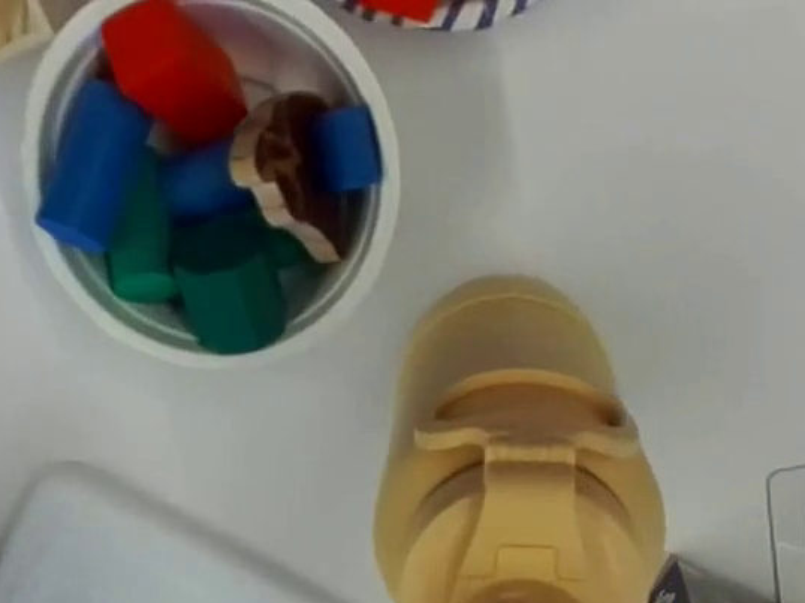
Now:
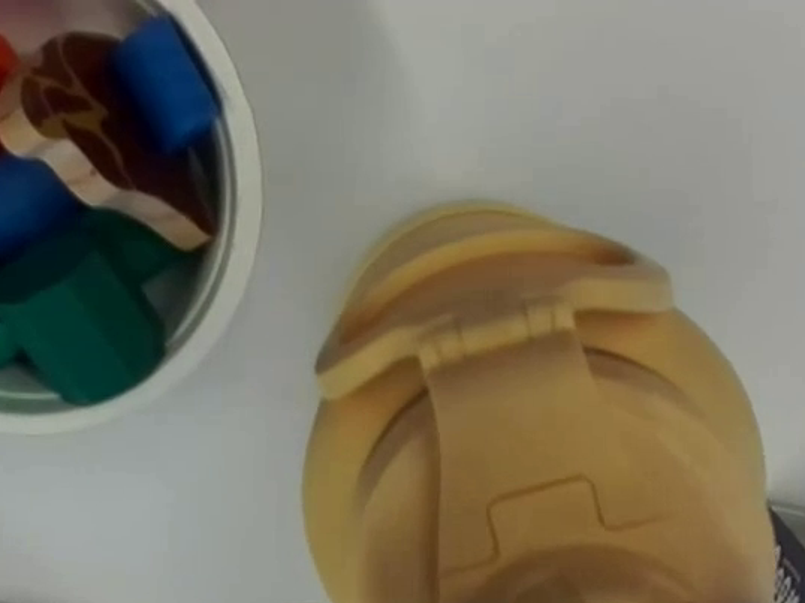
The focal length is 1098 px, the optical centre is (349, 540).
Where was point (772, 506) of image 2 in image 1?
[678, 566]
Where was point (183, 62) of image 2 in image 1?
[366, 145]
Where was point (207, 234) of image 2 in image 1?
[339, 256]
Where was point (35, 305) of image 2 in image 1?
[206, 278]
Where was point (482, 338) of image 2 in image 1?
[522, 449]
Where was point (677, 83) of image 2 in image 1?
[704, 243]
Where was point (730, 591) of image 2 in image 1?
out of view
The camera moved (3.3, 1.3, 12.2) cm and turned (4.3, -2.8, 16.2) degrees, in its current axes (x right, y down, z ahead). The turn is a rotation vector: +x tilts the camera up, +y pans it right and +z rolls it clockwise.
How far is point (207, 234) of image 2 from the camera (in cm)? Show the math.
In image 1: (339, 256)
Lens distortion: small
With the camera's turn undone = (339, 256) rotated by (-4.3, 2.8, -16.2) degrees = (326, 348)
Disparity in x = 326 - 207 = 119 px
Pixels from centre = 326 - 349 = -23 px
Depth = (focal length * move right - pixels from centre * move ahead) / disparity = (1098 * 3.3 - (-23) * 12.2) / 119 = (3623.4 - (-280.6)) / 119 = 3904 / 119 = 32.8 cm
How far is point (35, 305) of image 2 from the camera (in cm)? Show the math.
In image 1: (206, 278)
Lens distortion: small
With the camera's turn undone = (206, 278) rotated by (-4.3, 2.8, -16.2) degrees = (207, 406)
Disparity in x = 207 - 35 = 172 px
Pixels from centre = 207 - 349 = -142 px
Depth = (focal length * move right - pixels from centre * move ahead) / disparity = (1098 * 3.3 - (-142) * 12.2) / 172 = (3623.4 - (-1732.4)) / 172 = 5355.8 / 172 = 31.1 cm
